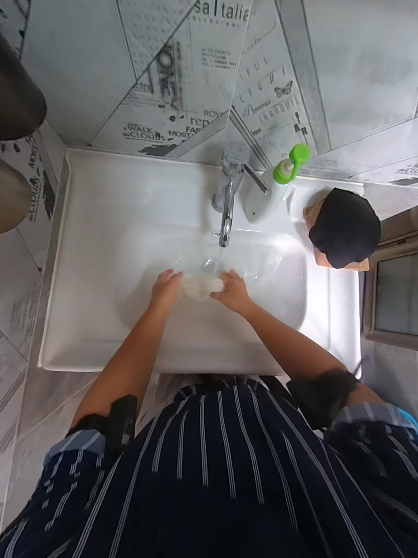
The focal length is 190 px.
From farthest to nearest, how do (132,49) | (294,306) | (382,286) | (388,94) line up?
(382,286)
(294,306)
(388,94)
(132,49)

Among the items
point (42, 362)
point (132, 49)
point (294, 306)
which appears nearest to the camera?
point (132, 49)

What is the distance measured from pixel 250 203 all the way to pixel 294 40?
0.861ft

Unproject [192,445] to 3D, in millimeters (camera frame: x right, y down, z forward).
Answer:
(-29, 296, 346)

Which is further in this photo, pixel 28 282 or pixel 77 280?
pixel 77 280

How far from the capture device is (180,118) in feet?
1.123

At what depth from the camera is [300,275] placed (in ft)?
1.697

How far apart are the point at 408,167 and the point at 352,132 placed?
0.197 metres

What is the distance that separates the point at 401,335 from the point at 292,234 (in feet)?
3.885

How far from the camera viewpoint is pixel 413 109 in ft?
1.000

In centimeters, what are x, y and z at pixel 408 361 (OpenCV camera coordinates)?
(116.3, 47.9, 112.8)

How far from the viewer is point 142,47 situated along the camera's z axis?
250 millimetres

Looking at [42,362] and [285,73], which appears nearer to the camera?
[285,73]

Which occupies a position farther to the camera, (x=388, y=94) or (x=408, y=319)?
(x=408, y=319)

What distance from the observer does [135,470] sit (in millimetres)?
281

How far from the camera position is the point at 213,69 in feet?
0.881

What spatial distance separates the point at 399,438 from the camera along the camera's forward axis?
0.218 meters

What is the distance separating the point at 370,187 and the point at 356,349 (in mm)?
434

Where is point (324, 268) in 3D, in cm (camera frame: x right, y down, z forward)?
(30.1, -2.7, 50.5)

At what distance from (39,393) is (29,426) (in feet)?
0.191

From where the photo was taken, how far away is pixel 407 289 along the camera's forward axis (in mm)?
1089

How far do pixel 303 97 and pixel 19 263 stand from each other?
0.537 metres

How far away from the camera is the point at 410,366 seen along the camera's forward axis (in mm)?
1119
